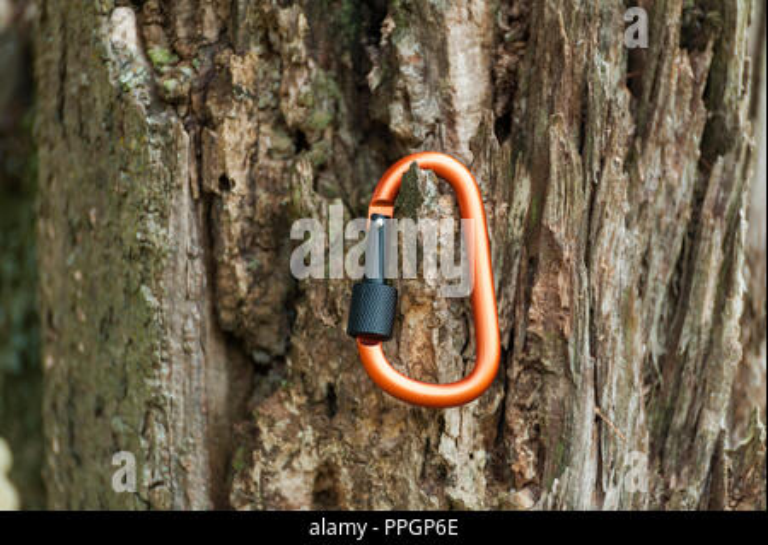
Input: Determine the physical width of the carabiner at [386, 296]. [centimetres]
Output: 4.4 cm or so.
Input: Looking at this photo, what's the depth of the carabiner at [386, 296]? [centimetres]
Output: 32.4 cm, roughly.
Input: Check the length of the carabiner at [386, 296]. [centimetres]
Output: 7.9 cm end to end.
